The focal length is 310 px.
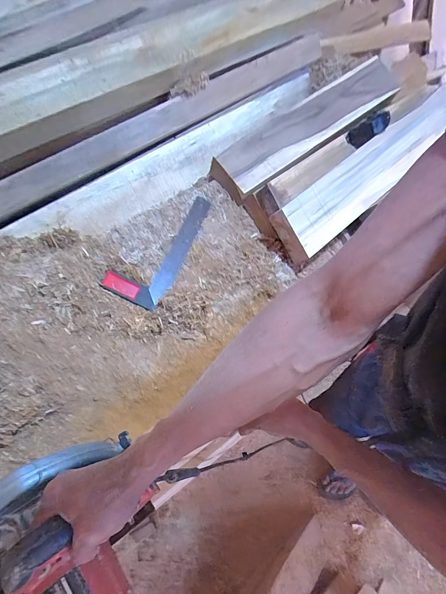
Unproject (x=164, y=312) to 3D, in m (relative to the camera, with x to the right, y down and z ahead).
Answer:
(-0.122, 0.042, 0.637)

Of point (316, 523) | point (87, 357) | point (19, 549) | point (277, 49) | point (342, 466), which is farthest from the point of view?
point (316, 523)

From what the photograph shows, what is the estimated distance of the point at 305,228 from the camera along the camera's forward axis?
66.4cm

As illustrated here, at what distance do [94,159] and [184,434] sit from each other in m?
0.62

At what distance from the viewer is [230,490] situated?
110.9 cm

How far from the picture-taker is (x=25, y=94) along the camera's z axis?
0.65 m

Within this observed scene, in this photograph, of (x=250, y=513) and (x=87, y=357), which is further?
(x=250, y=513)

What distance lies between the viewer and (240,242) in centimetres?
76.0

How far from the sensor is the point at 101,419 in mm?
550

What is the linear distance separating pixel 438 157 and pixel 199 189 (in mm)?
594

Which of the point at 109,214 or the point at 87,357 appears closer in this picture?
the point at 87,357

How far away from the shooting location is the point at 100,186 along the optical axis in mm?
744

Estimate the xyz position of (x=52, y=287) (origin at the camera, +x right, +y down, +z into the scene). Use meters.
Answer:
(-0.321, -0.009, 0.583)

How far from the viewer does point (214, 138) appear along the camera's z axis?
2.803ft

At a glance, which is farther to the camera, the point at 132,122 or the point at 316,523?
the point at 316,523

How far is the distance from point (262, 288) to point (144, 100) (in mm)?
484

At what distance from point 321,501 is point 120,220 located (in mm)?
1200

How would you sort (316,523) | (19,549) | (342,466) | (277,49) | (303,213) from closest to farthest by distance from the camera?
1. (19,549)
2. (342,466)
3. (303,213)
4. (277,49)
5. (316,523)

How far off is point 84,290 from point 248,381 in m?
0.44

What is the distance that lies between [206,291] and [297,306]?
1.328 ft

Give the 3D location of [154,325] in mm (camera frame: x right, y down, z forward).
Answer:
(-143, 67, 634)

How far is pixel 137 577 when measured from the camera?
66.3 centimetres

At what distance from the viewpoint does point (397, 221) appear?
0.25 metres
